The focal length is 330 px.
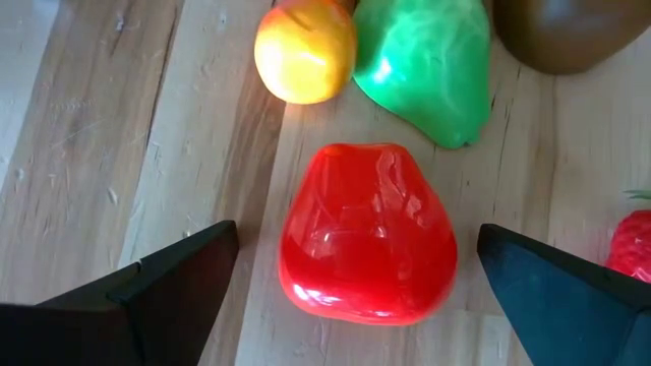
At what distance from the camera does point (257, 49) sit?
97 millimetres

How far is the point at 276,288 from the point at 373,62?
0.078 meters

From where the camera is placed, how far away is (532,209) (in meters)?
0.113

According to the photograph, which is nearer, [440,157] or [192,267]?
[192,267]

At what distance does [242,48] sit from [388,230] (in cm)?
8.2

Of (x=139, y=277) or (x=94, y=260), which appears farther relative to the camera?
(x=94, y=260)

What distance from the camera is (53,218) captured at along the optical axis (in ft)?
0.354

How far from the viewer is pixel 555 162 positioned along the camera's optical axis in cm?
11.6

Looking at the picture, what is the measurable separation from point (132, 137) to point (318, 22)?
73 millimetres

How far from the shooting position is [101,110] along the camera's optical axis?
11.2 cm

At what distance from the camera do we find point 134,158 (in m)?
0.111

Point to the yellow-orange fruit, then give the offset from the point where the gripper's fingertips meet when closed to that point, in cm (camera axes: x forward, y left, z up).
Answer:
(304, 51), offset (-1.8, 1.6, 5.7)

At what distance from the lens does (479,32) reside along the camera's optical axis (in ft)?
0.327

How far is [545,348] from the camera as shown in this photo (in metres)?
0.079

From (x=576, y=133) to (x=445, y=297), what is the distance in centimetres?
7.9

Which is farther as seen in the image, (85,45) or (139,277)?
(85,45)

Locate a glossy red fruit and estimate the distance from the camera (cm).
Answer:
(368, 232), 8.8 cm

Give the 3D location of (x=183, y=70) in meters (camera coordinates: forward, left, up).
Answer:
(0.115, 0.050, 0.041)

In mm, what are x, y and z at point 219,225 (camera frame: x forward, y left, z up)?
(102, 34, -12)

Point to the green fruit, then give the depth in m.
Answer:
(431, 66), 0.098 m
